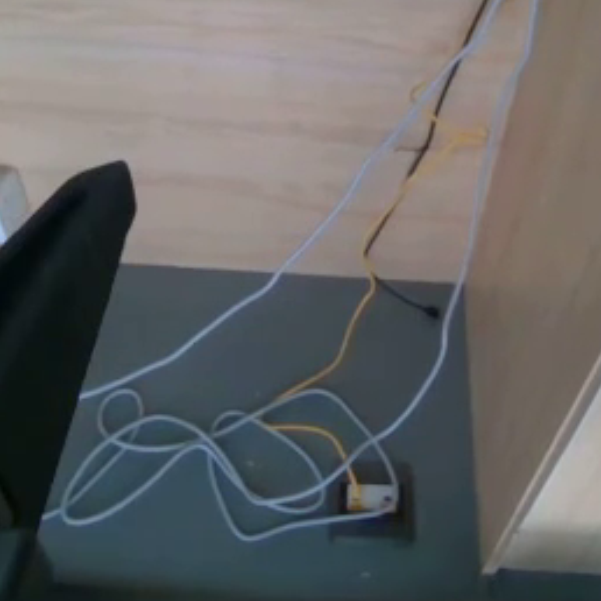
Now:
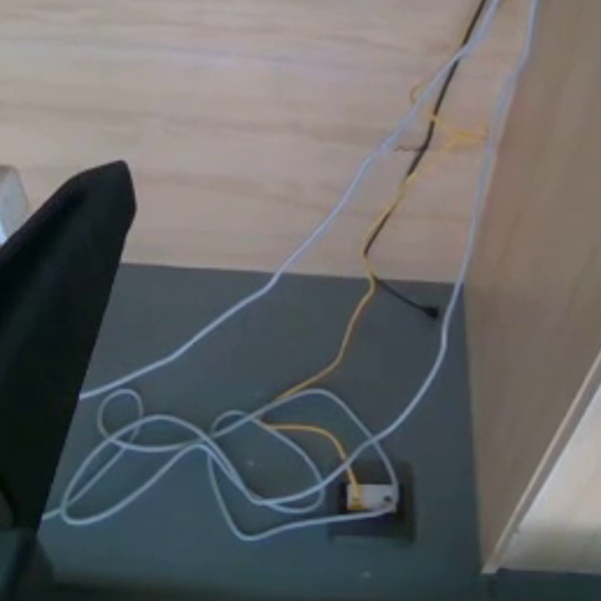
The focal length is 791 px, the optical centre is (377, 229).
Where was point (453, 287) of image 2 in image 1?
[453, 287]
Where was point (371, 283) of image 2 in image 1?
[372, 283]
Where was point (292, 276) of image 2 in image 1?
[292, 276]
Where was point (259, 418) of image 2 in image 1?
[259, 418]
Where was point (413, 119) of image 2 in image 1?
[413, 120]
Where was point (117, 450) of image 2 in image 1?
[117, 450]
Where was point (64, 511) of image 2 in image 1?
[63, 511]
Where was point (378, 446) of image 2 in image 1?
[378, 446]
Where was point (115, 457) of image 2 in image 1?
[115, 457]
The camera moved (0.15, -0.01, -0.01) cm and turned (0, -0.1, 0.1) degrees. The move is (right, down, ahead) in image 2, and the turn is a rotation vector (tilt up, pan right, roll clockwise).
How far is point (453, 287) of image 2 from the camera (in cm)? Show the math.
In image 1: (453, 287)
Lens distortion: small
With the camera's turn undone = (453, 287) rotated by (0, 0.1, -0.1) degrees = (454, 287)
Disparity in x = 454 − 453 = 1 px, too small to triangulate
Depth ≈ 127.4 cm
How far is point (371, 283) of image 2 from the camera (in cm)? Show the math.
In image 1: (372, 283)
Lens distortion: small
With the camera's turn undone = (372, 283) rotated by (0, 0.1, -0.1) degrees = (373, 283)
Disparity in x = 373 − 371 = 2 px, too small to triangulate
Depth ≈ 126.4 cm
